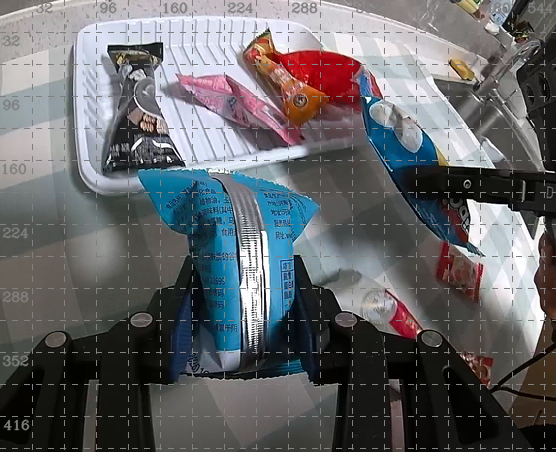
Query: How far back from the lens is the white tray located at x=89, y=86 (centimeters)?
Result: 17.0 cm or so.
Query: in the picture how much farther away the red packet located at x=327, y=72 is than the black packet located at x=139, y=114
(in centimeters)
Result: Estimated 8.5 cm.
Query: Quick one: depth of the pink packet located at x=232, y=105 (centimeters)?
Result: Maybe 22.3 cm.
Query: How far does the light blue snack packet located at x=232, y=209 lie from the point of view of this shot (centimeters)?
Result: Looks like 9.0 cm.
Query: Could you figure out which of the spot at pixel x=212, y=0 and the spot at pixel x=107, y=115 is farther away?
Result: The spot at pixel x=212, y=0, I'd say.
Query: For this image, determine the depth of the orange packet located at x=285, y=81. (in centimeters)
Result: Maybe 24.5 cm.
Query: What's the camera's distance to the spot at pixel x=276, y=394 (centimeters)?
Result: 16.0 cm or so.
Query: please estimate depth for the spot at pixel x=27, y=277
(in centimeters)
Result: 12.6 cm, roughly.
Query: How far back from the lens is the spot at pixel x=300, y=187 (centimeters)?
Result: Maybe 23.2 cm.
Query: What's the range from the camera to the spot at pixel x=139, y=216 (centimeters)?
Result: The camera is 17.3 cm from the spot at pixel x=139, y=216.
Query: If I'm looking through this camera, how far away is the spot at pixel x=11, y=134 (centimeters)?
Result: It's roughly 14.9 cm from the lens.
